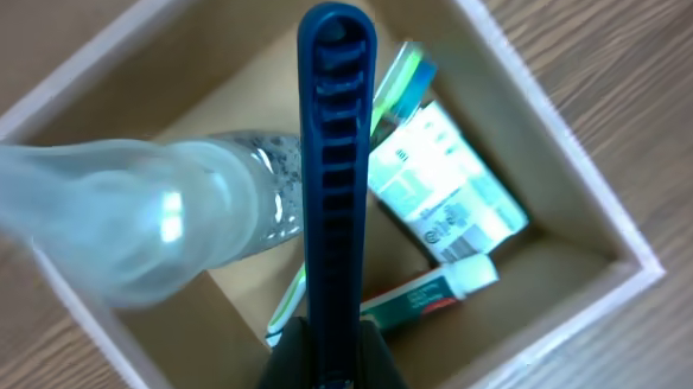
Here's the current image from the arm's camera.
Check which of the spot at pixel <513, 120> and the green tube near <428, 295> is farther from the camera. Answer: the green tube near <428, 295>
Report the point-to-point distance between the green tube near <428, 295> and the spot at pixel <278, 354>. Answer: around 0.146 m
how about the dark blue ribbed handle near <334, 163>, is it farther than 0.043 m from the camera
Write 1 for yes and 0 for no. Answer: 1
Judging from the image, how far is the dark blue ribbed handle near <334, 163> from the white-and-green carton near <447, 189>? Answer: around 0.154 m
